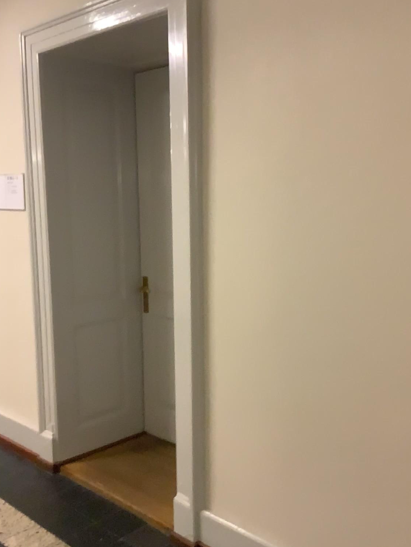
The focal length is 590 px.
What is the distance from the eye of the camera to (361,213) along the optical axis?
1.97m

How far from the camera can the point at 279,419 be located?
230 cm

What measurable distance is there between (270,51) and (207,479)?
5.93 feet

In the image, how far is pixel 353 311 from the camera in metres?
2.03

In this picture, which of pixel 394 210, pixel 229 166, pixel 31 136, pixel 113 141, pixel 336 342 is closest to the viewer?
pixel 394 210

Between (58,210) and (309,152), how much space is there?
1722 millimetres

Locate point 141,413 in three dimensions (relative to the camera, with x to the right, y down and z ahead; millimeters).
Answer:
(-420, 922, 3879)

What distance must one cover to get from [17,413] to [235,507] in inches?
73.9

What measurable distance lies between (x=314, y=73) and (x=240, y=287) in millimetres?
859

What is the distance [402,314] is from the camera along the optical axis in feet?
6.23

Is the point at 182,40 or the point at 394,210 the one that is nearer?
the point at 394,210

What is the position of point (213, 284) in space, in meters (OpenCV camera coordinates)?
(0.03, 0.05, 2.47)

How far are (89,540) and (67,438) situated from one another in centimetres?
85

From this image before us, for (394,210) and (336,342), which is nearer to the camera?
(394,210)

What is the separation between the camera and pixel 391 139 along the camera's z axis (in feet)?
6.14

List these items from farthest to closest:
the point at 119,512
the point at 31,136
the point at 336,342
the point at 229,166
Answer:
the point at 31,136
the point at 119,512
the point at 229,166
the point at 336,342

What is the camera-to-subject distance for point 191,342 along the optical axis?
8.33 feet

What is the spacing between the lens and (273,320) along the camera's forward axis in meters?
2.28

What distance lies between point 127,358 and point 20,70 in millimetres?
1826

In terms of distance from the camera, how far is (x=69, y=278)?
3.43 metres

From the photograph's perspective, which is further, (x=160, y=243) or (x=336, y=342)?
(x=160, y=243)

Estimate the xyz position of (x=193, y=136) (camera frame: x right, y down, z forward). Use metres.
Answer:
(-0.05, -0.57, 2.43)

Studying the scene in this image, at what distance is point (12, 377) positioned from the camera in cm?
385
